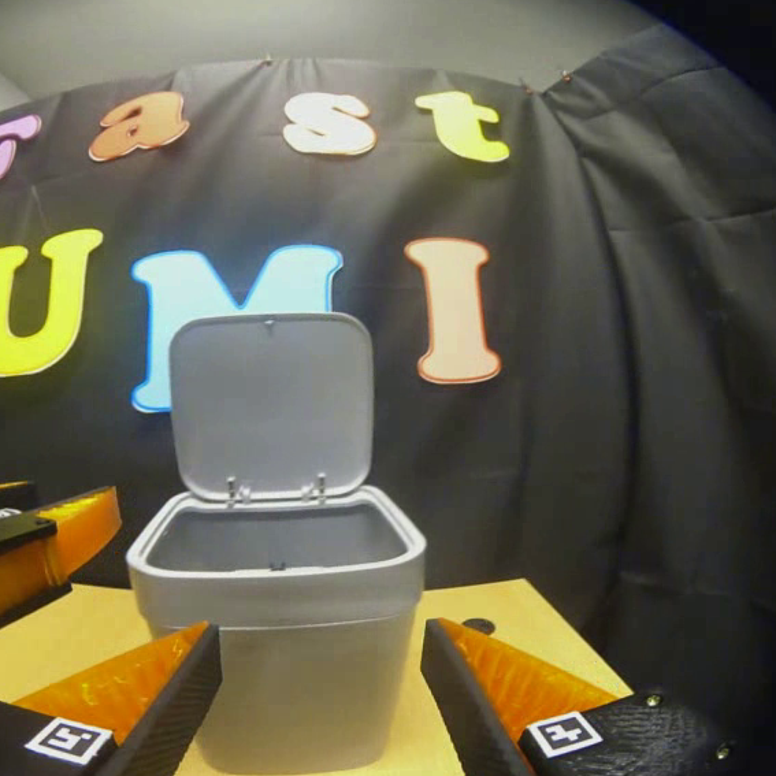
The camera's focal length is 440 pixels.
**Question:** Any idea how wide the bin lid is?
**Answer:** Roughly 0.199 m.

**Question:** I'd like the distance from the camera to the bin lid.
**Answer:** Roughly 0.409 m.

